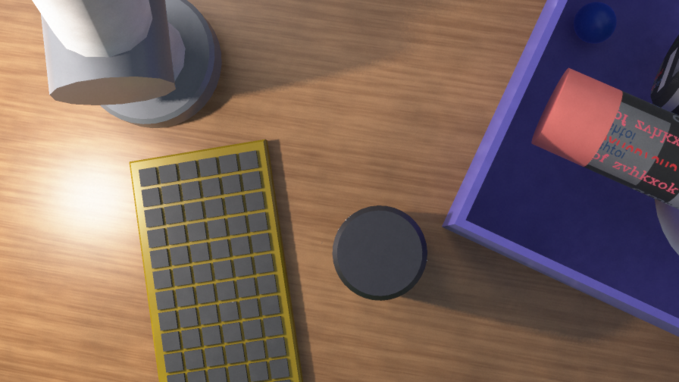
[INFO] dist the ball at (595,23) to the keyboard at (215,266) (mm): 397
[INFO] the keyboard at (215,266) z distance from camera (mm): 697
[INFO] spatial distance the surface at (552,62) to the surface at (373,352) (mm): 311
